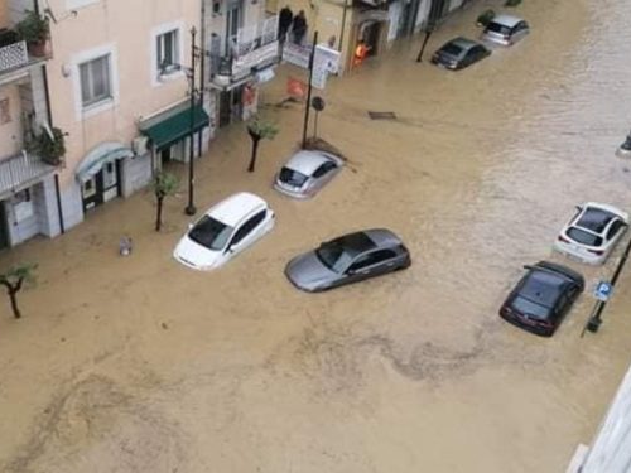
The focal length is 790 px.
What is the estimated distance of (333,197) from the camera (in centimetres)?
2600

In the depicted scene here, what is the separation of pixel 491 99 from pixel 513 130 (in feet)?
9.62

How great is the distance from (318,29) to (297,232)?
13.0 metres

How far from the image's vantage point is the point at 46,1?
18616 mm

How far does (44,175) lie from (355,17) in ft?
56.3

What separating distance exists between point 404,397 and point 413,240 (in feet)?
21.9

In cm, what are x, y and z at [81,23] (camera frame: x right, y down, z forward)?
(-591, -539, 1993)

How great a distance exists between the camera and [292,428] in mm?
18122

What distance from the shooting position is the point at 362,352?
20.3 meters

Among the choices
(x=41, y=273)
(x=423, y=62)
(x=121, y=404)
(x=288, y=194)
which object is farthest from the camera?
(x=423, y=62)

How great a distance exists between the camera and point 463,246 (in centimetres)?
2458

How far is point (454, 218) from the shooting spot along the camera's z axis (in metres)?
25.8

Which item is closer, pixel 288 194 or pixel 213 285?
pixel 213 285

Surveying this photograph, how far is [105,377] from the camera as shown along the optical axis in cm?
1866

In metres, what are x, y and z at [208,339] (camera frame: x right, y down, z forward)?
(-2.70, 2.62, 20.01)

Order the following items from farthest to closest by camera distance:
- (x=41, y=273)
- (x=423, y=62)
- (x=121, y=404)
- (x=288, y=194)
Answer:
1. (x=423, y=62)
2. (x=288, y=194)
3. (x=41, y=273)
4. (x=121, y=404)

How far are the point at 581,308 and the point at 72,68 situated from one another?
15331mm

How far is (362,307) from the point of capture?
2171 centimetres

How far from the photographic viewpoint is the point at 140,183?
25.0 meters

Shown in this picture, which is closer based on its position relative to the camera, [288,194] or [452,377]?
[452,377]

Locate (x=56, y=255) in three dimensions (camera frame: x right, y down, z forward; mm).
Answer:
(-7232, 528, 22001)

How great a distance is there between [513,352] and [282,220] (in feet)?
26.6

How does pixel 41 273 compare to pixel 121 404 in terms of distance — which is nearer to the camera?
pixel 121 404
